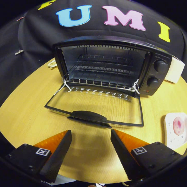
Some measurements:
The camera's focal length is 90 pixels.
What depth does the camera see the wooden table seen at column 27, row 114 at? About 0.237 meters.
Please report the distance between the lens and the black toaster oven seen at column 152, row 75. It's roughly 0.191 meters from the lens.
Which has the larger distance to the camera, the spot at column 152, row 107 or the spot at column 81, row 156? My answer is the spot at column 152, row 107.
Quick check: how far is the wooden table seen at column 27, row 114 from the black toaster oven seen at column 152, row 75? Roughly 0.435 meters in a straight line.
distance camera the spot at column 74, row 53 Approximately 0.289 meters.
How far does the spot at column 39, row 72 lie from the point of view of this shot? It's roughly 0.466 meters from the lens.
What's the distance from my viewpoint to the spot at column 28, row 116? Looks like 0.230 meters.
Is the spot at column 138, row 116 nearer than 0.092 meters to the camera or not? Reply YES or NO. NO
